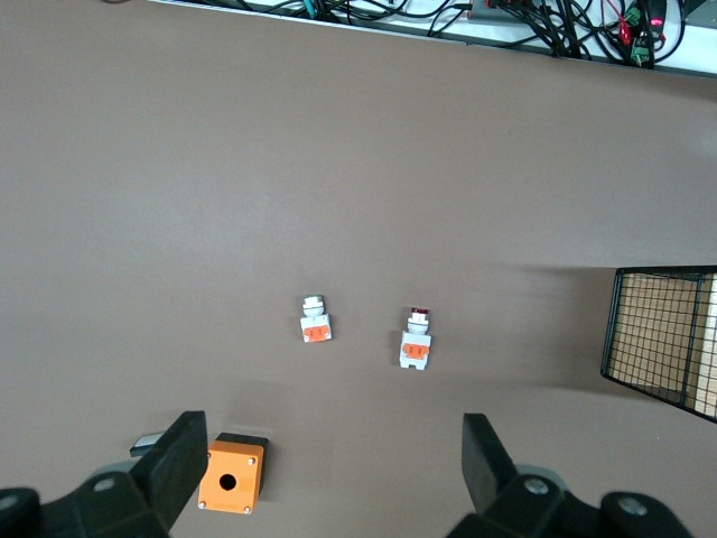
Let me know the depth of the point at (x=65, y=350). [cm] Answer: 61.5 cm
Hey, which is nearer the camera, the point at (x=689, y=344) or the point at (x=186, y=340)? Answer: the point at (x=689, y=344)
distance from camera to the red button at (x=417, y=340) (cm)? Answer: 58.4 cm
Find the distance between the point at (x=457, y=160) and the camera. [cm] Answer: 61.4 cm
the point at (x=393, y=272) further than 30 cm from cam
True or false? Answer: true
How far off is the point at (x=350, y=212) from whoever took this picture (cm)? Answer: 61.4 cm
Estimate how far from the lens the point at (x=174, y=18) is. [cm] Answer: 61.0 cm
